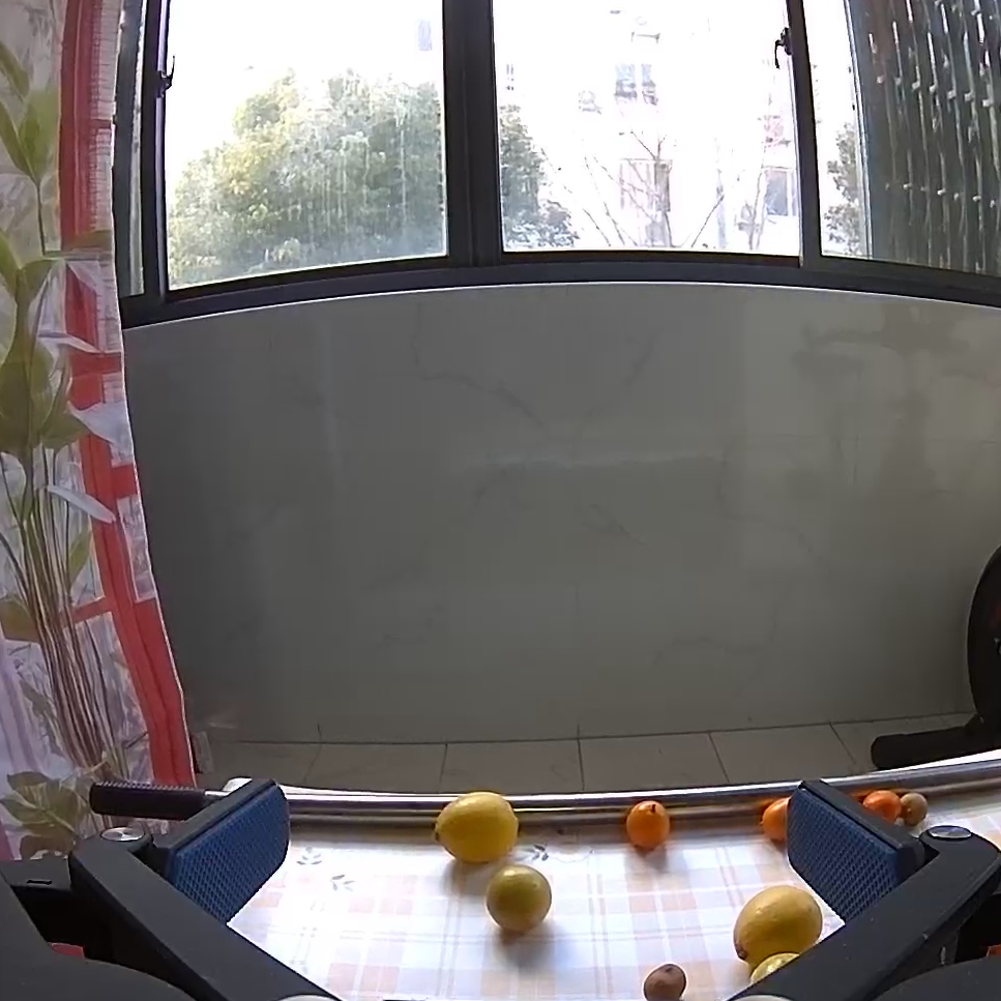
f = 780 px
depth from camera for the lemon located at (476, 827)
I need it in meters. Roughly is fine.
0.59 m

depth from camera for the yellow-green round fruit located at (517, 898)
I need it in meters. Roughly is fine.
0.52 m

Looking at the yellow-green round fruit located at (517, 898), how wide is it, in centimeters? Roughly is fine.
5 cm

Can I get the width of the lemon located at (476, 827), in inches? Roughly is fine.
3 in

